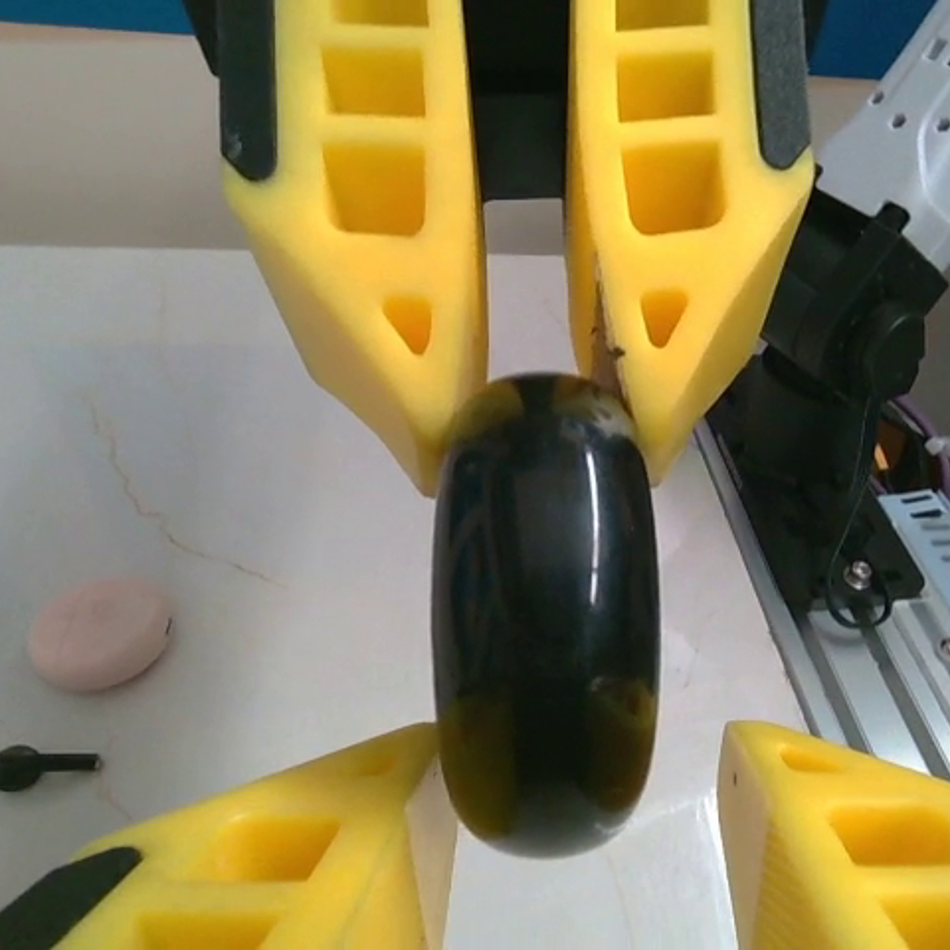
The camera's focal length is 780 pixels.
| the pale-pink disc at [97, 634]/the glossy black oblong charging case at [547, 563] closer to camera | The glossy black oblong charging case. |
